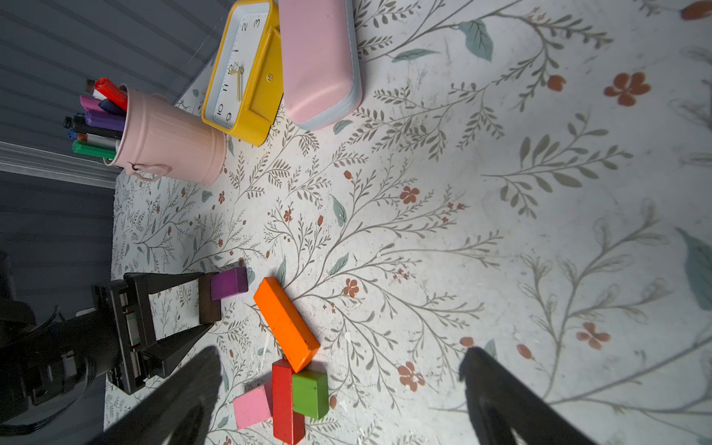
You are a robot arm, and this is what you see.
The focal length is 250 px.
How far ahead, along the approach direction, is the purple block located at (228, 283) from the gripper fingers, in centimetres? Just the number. 17.6
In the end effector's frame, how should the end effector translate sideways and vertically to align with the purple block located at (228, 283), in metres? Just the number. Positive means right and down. [-0.144, 0.115]
